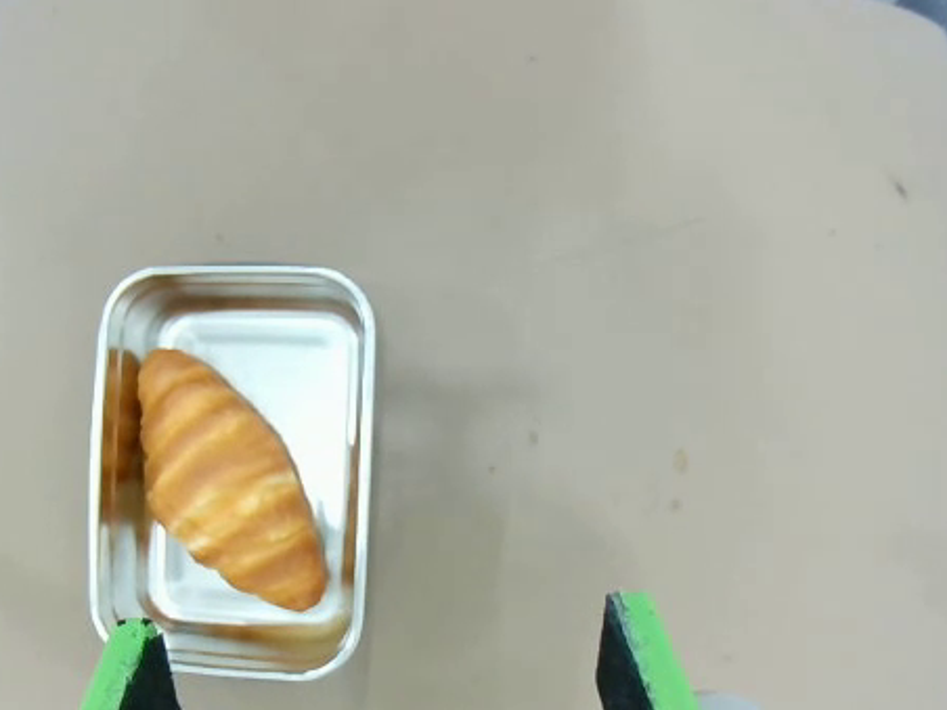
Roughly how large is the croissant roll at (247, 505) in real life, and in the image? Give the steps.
Physical span ≈ 13.0 cm
Opposite edges: (139, 397), (326, 584)
Span in the image = √((326 - 139)² + (584 - 397)²) = 264 px
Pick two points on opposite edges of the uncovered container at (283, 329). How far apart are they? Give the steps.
Physical span ≈ 19.7 cm
Opposite edges: (222, 674), (237, 267)
Span in the image = √((237 - 222)² + (674 - 267)²) = 407 px
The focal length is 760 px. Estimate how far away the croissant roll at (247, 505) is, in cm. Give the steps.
Distance = focal length · physical span / span in the image = 760 · 13.0 / 264 = 37.4 cm
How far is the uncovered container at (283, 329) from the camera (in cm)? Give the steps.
Distance = focal length · physical span / span in the image = 760 · 19.7 / 407 = 36.8 cm
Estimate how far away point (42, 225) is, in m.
0.393
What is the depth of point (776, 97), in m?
0.373
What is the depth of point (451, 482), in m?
0.384
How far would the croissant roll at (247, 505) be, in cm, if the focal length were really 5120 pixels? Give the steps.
Distance = focal length · physical span / span in the image = 5120 · 13.0 / 264 = 252.1 cm
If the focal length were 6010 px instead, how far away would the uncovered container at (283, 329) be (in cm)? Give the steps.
Distance = focal length · physical span / span in the image = 6010 · 19.7 / 407 = 290.9 cm
